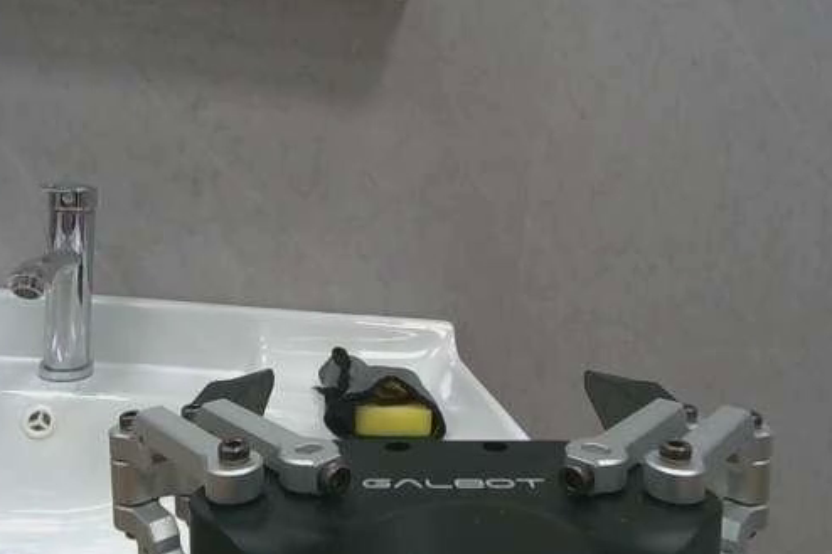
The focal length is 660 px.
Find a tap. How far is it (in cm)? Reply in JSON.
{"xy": [66, 362], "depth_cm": 64.2}
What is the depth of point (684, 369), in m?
0.832
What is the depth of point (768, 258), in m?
0.829
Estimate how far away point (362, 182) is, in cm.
75.0
